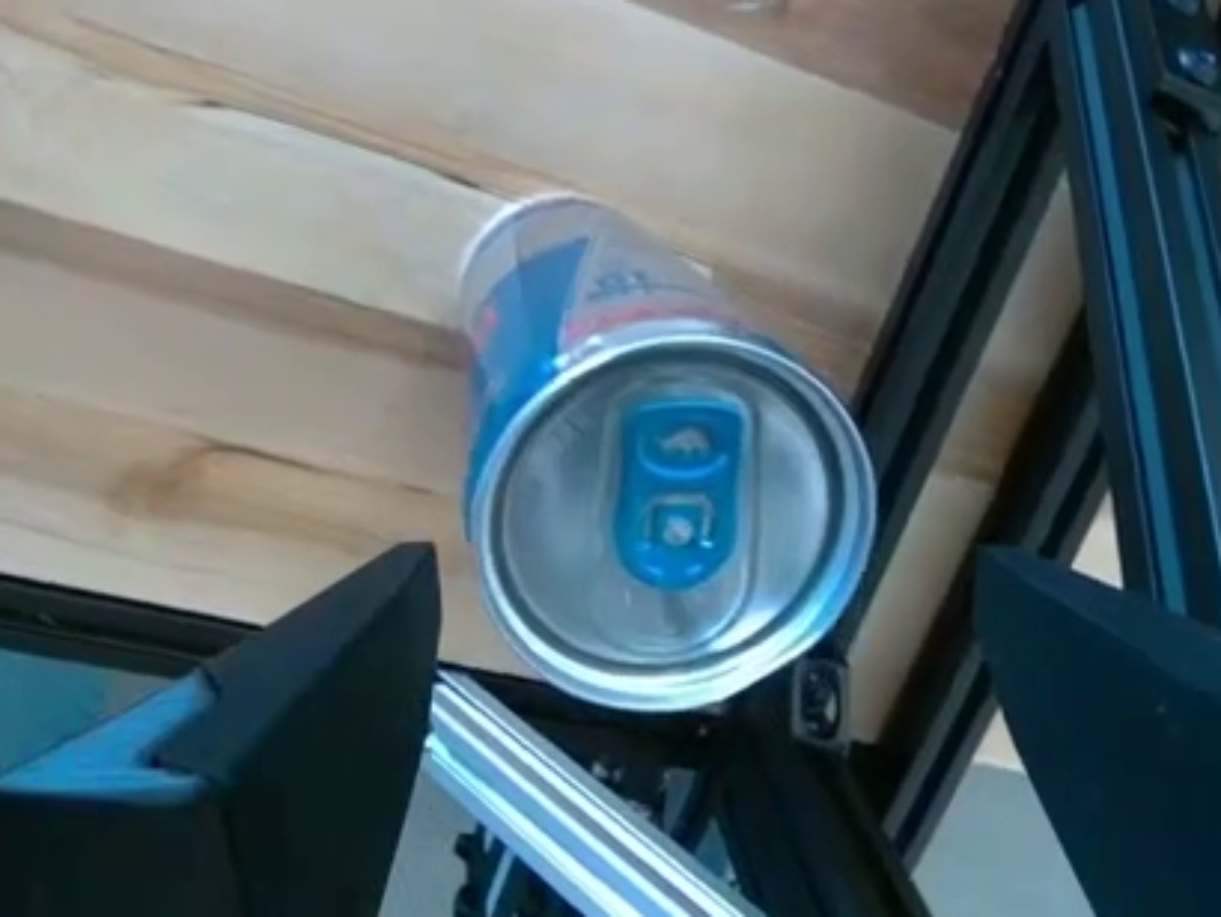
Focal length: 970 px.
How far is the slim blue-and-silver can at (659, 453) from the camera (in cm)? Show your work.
Real span ≈ 5.0 cm
Edges: (471, 456), (861, 450)
Span in pixels = √((861 − 471)² + (456 − 450)²) = 390 px
Distance = focal length × real span / span in pixels = 970 × 5.0 / 390 = 12.4 cm
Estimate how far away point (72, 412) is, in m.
0.241
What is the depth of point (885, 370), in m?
0.265
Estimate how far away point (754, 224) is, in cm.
25.2
